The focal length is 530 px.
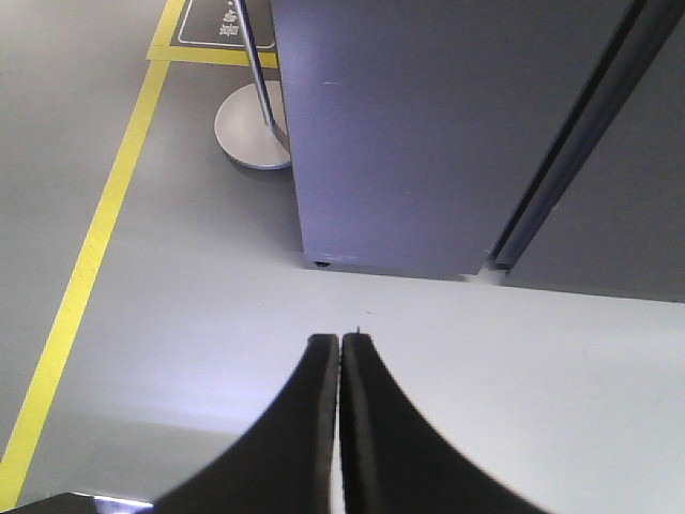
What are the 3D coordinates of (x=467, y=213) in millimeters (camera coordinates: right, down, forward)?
(218, -49, 908)

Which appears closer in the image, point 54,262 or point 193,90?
point 54,262

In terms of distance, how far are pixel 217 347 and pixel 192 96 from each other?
701 millimetres

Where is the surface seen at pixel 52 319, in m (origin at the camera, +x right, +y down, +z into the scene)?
(-0.612, 0.165, 1.135)

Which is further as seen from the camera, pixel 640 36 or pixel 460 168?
pixel 460 168

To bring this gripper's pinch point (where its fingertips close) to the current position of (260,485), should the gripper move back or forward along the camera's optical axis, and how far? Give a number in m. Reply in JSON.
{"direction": "back", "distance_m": 0.057}

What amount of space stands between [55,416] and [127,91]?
844 mm

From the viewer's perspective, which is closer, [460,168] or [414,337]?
[460,168]

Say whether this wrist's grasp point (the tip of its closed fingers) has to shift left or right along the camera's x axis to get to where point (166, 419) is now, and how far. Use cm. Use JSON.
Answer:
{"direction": "left", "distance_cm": 33.5}

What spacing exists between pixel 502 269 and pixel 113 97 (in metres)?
1.094

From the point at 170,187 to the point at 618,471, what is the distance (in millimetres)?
1115

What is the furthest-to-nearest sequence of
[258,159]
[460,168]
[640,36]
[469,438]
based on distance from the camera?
[258,159]
[469,438]
[460,168]
[640,36]

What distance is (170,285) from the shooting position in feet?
3.812

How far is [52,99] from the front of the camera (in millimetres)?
1435

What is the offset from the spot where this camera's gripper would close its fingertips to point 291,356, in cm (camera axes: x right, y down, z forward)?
(-10.0, 20.4, 96.2)

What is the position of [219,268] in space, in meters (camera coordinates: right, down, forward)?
(-0.269, 0.059, 1.178)

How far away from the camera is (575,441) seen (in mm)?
999

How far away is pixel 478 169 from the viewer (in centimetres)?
79.9

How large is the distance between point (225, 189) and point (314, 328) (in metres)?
0.415

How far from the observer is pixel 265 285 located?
115.5cm

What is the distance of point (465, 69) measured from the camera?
0.633 meters

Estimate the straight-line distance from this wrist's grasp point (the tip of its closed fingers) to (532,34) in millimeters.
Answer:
568

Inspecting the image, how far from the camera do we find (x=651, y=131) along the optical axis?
2.265ft

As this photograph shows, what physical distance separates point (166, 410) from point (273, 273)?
1.139 feet

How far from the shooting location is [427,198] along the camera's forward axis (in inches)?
34.66

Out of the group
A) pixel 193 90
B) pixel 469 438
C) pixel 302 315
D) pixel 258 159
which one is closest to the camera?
pixel 469 438

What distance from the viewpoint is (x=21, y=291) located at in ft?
3.829
